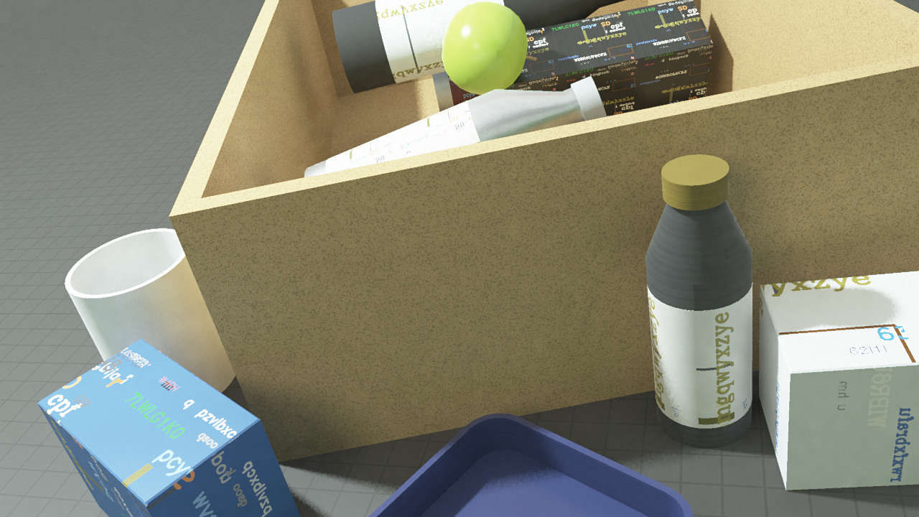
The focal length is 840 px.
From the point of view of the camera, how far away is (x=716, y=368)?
0.417m

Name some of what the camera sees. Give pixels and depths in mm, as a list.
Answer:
- mug (148, 304): 509 mm
- bottle (701, 307): 398 mm

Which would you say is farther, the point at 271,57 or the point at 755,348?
the point at 271,57

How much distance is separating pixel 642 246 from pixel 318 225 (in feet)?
0.548

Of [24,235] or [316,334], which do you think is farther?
[24,235]

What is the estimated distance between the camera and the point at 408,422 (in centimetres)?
49.0

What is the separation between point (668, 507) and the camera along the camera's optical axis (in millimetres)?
398

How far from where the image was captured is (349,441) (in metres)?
0.494

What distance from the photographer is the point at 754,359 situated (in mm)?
486

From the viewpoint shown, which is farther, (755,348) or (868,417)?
(755,348)

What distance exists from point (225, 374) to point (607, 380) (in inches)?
10.05

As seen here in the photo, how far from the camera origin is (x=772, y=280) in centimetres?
45.7

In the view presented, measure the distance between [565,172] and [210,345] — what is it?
0.273m

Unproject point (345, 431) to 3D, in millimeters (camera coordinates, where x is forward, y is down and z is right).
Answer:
(490, 100, -66)

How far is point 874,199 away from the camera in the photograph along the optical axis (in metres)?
0.436

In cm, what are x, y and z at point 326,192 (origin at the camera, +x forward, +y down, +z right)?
(40.9, -3.2, -6.5)

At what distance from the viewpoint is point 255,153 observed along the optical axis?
1.804ft

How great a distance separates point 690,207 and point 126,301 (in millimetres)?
330
